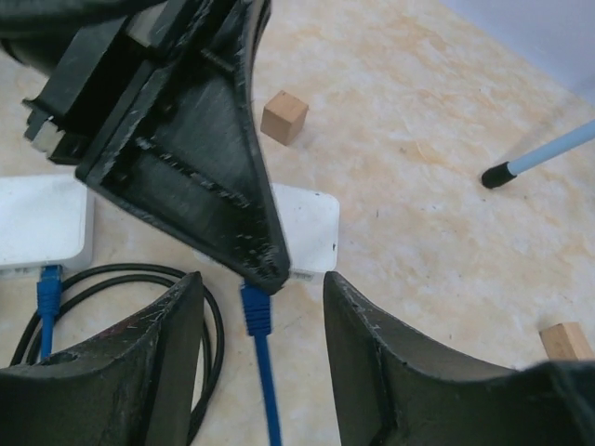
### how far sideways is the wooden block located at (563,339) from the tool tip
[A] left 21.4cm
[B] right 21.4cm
B

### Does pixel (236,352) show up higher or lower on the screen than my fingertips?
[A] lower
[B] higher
A

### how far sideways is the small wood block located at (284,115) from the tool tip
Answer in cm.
Right 1.3cm

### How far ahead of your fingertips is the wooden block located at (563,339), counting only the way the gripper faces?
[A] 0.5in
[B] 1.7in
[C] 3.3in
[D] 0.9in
B

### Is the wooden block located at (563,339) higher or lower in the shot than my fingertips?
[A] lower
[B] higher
A

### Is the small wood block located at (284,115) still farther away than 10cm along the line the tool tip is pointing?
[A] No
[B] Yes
B

